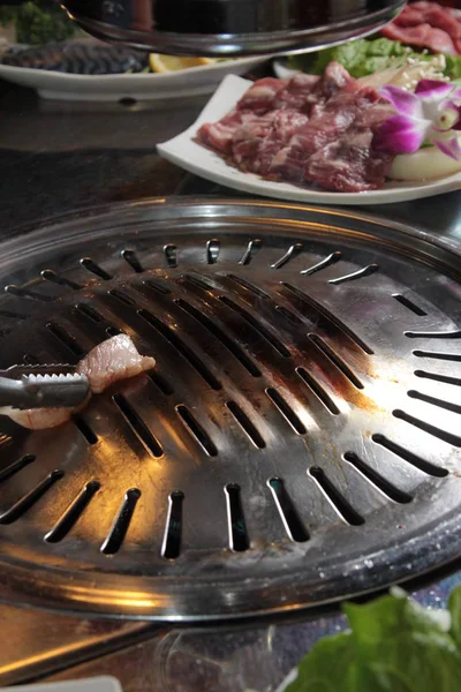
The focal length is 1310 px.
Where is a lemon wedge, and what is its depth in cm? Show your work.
Location: (175, 62)
Edges: (149, 62), (216, 60)
Apparent size = √((216 − 149)² + (62 − 60)²) = 67 px
Real size ≈ 6.3 cm
Depth = focal length × real size ÷ apparent size = 1310 × 6.3 ÷ 67 = 123.2 cm
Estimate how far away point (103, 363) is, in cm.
75.0
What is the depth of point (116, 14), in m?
0.58
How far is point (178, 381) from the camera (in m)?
0.76
